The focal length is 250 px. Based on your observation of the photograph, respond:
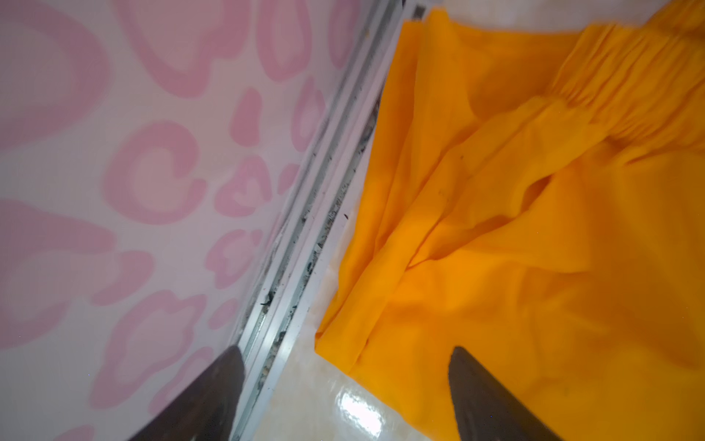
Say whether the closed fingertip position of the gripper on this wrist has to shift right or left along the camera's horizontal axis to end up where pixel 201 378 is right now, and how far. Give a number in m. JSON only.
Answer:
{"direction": "left", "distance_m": 0.043}

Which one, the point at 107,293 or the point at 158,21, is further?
the point at 107,293

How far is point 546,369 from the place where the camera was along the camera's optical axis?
121 millimetres

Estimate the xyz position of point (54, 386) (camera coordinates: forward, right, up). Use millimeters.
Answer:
(134, -159, -85)

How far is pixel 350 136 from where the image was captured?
0.22 metres

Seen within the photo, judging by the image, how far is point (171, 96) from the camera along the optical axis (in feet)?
0.40

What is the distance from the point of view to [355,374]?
17.2cm

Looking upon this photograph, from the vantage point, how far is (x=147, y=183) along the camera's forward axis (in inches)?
5.15

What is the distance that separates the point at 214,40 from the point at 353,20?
13.8 centimetres

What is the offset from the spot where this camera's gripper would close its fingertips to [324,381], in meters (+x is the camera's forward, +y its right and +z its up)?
(0.106, -0.016, -0.072)

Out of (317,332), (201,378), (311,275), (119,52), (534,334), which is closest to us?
(201,378)

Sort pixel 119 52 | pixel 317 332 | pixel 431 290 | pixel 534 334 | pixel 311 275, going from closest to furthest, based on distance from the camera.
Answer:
pixel 119 52, pixel 534 334, pixel 431 290, pixel 317 332, pixel 311 275

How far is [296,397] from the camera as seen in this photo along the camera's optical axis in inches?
8.16

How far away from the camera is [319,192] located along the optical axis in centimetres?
23.3

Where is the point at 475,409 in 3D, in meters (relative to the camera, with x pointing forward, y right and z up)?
(0.076, 0.040, -0.055)

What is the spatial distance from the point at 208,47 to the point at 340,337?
181 millimetres

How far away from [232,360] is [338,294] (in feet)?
0.35

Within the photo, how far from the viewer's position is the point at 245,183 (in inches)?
7.58

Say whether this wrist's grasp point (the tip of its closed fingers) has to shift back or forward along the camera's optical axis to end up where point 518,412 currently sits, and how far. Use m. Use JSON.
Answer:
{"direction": "back", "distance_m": 0.031}

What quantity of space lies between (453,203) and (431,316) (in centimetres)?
6.5

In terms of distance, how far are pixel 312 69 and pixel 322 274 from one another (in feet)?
0.52

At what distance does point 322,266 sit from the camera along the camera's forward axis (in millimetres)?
212

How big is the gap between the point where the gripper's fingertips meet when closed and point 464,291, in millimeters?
86

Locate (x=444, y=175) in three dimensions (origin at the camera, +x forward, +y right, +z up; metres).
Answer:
(0.148, 0.059, 0.025)

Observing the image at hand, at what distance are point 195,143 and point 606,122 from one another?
210mm

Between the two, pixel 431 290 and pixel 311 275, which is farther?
pixel 311 275
